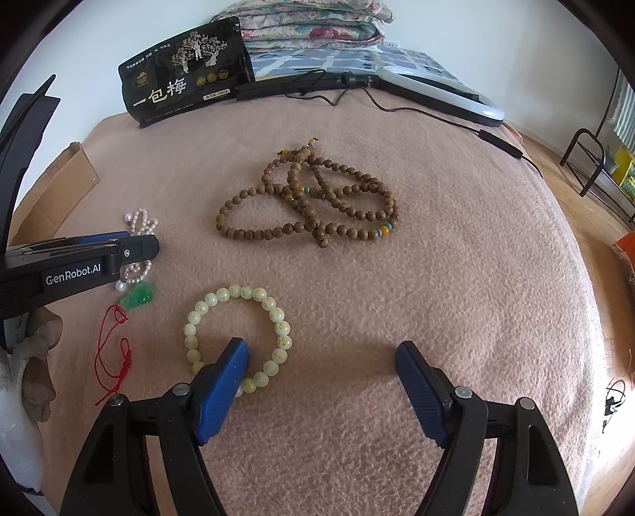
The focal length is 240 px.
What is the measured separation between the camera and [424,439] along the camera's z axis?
9.2 centimetres

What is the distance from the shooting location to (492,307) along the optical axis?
124 mm

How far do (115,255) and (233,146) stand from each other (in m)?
0.16

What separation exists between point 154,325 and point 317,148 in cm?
19.5

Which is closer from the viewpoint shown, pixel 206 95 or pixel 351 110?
pixel 351 110

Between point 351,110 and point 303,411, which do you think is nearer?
point 303,411

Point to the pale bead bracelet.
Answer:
[283,342]

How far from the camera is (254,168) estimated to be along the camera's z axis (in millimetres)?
191

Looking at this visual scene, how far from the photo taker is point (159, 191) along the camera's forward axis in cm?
18.7

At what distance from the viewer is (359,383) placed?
109 mm

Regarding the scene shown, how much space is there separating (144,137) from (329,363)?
0.42 metres

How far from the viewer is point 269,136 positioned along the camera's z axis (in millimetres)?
221

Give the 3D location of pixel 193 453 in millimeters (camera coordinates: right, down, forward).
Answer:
(-32, 45, 44)

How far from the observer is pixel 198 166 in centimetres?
20.1

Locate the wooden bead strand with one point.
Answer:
[310, 206]

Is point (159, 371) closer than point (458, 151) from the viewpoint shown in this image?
Yes

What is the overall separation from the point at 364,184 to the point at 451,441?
162 mm

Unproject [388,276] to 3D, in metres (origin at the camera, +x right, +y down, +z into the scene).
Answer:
(0.039, 0.000, 0.136)

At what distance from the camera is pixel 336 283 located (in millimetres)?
134
